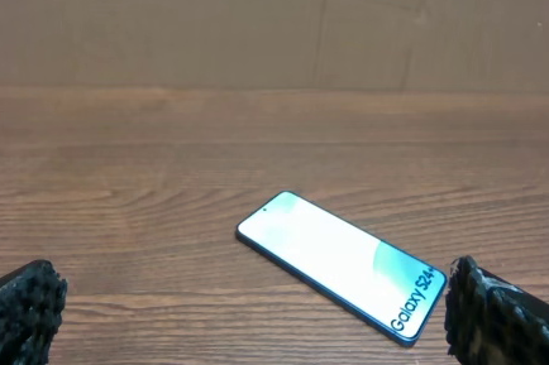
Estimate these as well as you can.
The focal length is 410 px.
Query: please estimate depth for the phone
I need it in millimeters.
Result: 306 millimeters
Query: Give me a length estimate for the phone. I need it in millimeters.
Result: 158 millimeters
